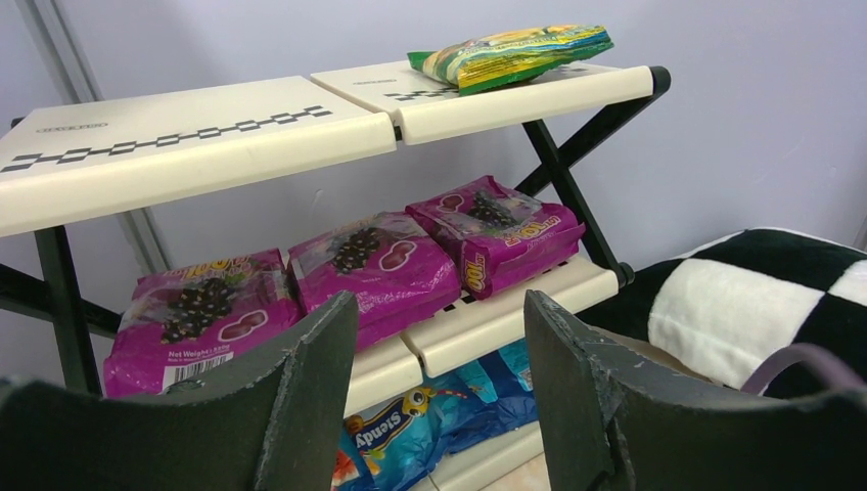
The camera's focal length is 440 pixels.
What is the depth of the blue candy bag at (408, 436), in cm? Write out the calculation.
Real size ≈ 14.4 cm
Endpoints: (364, 460), (479, 399)
Size in the image = √((479 - 364)² + (460 - 399)²) = 130 px
Depth = focal length · real size / size in the image = 440 · 14.4 / 130 = 48.7 cm
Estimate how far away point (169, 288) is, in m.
0.383
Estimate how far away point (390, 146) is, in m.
0.271
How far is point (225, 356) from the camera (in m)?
0.314
